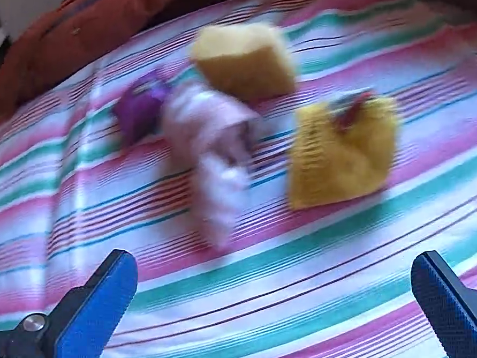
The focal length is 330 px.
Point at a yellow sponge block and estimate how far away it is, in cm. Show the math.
Position in the image: (246, 62)
Opposite edges: (194, 67), (293, 60)
Apparent size = √((293 - 194)² + (67 - 60)²) = 99 px
Real size ≈ 6.9 cm
Depth = focal length × real size / apparent size = 330 × 6.9 / 99 = 23.0 cm
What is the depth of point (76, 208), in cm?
22.9
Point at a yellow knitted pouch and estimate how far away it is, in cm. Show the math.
Position in the image: (342, 153)
Opposite edges: (288, 157), (397, 137)
Apparent size = √((397 - 288)² + (157 - 137)²) = 111 px
Real size ≈ 6.3 cm
Depth = focal length × real size / apparent size = 330 × 6.3 / 111 = 18.7 cm
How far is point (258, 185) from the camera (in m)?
0.22
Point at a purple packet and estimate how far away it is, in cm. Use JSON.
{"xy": [139, 107], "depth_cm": 24.2}
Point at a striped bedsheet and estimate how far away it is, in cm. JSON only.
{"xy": [275, 317], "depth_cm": 16.8}
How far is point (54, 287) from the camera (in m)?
0.20
